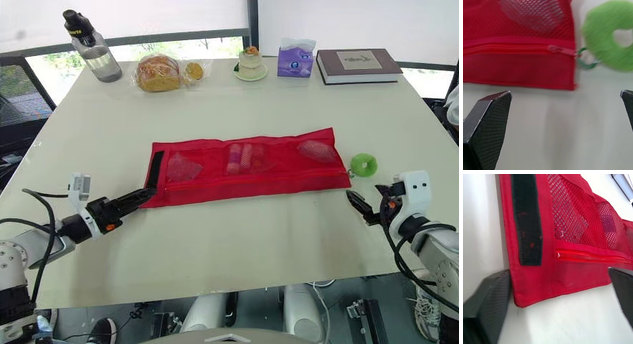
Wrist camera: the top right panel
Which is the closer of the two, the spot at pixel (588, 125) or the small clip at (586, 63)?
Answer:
Closer: the spot at pixel (588, 125)
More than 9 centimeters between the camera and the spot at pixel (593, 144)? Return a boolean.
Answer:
True
